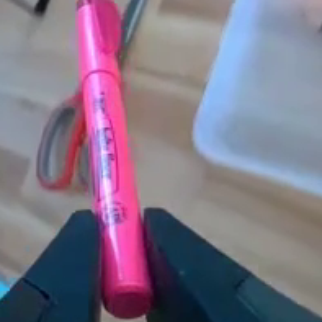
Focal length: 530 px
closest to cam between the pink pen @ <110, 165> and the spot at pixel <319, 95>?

the pink pen @ <110, 165>

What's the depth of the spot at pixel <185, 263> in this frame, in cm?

8.2 cm

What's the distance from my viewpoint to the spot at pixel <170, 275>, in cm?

8.0 cm

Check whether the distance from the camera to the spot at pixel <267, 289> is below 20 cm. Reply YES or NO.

YES

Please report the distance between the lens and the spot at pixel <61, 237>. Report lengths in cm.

9.0 cm

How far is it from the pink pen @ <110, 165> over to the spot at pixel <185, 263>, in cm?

3.5 cm

